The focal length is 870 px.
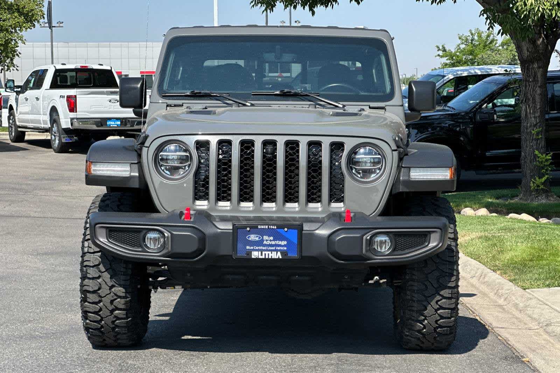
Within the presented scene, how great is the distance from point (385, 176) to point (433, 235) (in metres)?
0.45

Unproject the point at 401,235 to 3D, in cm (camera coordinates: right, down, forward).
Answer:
(67, 27, 481)

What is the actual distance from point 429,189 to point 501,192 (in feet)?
30.6

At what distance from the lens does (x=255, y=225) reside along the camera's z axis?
4.75m

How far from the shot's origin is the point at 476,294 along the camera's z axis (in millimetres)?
7199

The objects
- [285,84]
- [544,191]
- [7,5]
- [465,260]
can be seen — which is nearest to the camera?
[285,84]

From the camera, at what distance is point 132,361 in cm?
512

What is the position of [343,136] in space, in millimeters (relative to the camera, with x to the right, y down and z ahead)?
(361, -285, 4961)

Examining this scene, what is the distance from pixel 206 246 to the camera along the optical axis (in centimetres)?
473

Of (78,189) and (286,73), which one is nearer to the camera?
(286,73)

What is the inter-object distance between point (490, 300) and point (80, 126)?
14.2 m

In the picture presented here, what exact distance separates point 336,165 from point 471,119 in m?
10.1

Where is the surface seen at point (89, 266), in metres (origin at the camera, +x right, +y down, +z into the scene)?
(-1.12, 0.47, 5.12)

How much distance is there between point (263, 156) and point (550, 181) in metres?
10.4

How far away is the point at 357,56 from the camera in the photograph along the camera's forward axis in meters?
6.53

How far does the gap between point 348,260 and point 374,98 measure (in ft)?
6.36

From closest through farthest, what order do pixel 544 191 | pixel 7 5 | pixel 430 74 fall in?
pixel 544 191, pixel 430 74, pixel 7 5

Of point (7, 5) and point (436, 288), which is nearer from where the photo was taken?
point (436, 288)

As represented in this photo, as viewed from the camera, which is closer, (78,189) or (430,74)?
(78,189)

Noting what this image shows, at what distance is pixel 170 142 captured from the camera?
5008mm

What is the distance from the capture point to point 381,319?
248 inches

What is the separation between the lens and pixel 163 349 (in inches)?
214

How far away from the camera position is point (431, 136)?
1448 cm
